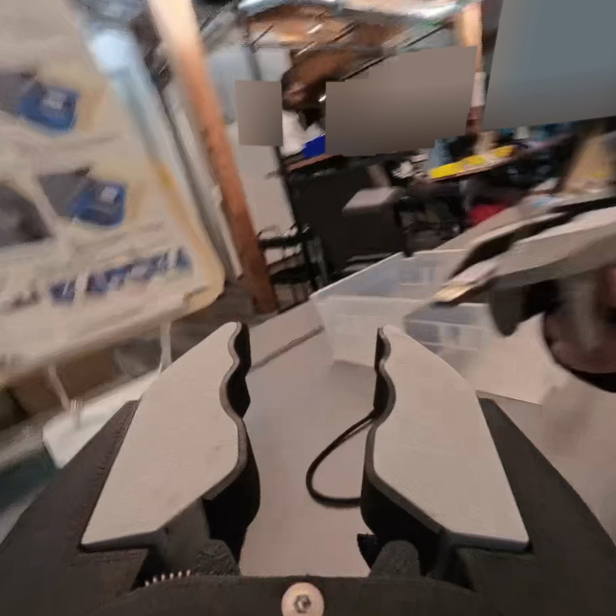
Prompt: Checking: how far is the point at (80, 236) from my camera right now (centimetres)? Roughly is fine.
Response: 45

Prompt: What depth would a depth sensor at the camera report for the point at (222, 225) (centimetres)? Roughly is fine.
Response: 506

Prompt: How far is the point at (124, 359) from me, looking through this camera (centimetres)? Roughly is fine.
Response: 317

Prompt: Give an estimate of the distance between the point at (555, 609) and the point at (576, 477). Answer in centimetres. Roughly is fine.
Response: 27

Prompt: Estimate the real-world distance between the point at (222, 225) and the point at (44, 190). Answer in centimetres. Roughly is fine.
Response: 477

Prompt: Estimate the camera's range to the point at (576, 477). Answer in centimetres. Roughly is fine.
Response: 25

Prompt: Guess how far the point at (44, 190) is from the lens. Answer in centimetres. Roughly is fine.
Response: 44

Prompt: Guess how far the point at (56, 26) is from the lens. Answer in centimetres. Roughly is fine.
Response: 50

